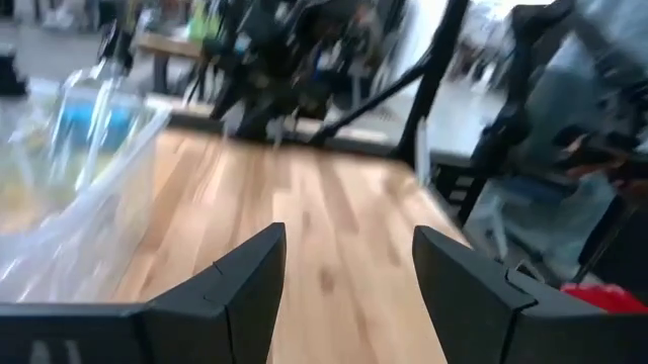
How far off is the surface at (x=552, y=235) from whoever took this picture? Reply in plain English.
The surface at (x=552, y=235) is at a depth of 241.8 centimeters.
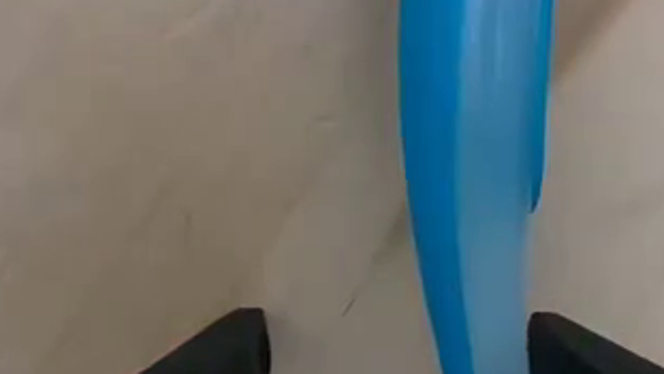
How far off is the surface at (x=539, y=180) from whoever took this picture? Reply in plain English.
The surface at (x=539, y=180) is at a depth of 10.3 centimeters.
